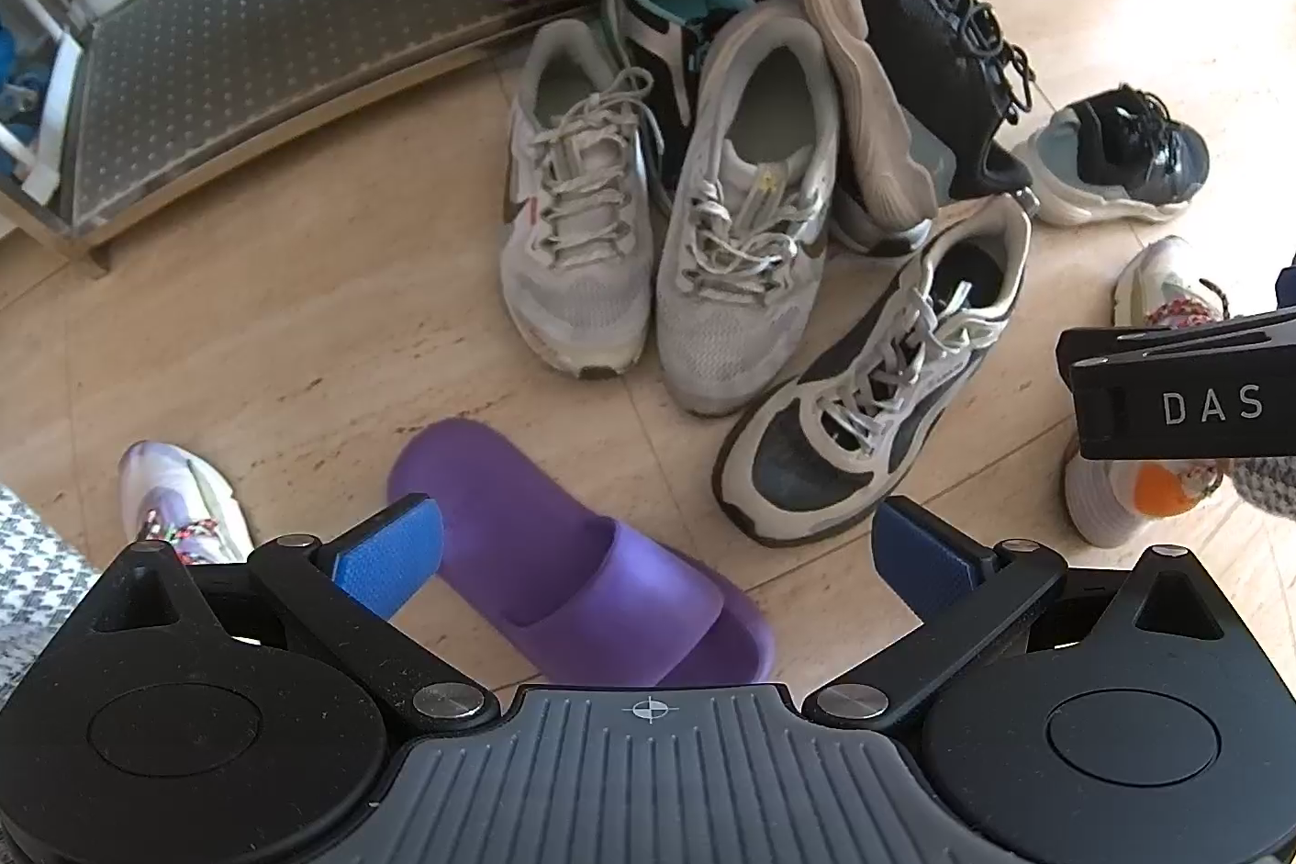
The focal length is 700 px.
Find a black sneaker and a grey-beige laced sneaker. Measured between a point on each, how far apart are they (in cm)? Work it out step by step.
Black sneaker: at (926, 63), depth ≈ 31.0 cm
Grey-beige laced sneaker: at (747, 225), depth ≈ 36.9 cm
Offset in the image plane ≈ 11.6 cm
Depth offset = 36.9 - 31.0 = 5.9 cm
Total distance = √(offset in the image plane² + depth offset²) = √(11.6² + 5.9²) = 13.0 cm
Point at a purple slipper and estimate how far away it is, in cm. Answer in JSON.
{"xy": [589, 599], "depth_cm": 32.9}
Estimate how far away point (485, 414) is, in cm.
44.1
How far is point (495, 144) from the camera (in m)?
0.500
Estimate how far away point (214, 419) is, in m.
0.439
